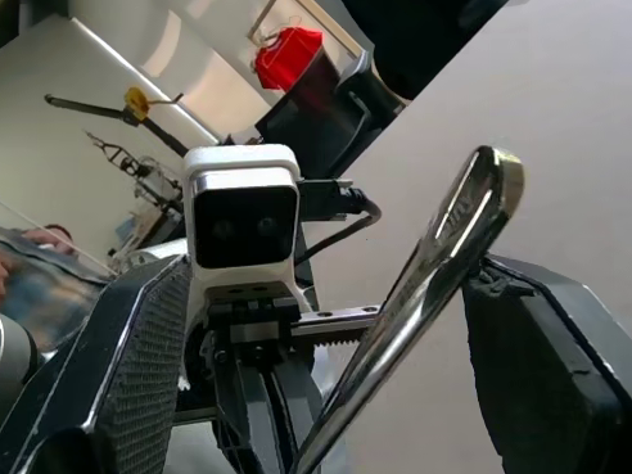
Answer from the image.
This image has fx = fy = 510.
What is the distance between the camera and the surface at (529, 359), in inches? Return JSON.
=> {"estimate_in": 3.0}
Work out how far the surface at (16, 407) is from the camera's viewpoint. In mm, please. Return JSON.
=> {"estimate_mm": 60}
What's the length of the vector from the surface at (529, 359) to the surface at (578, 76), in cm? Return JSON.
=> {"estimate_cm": 34.6}
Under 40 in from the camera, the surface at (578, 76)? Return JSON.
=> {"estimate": true}
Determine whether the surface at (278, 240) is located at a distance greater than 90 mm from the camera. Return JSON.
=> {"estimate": true}
